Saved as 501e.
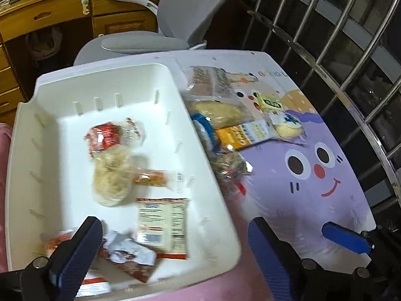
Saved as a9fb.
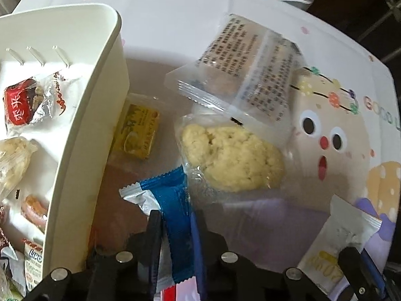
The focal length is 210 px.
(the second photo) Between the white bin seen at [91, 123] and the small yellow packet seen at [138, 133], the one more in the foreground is the white bin.
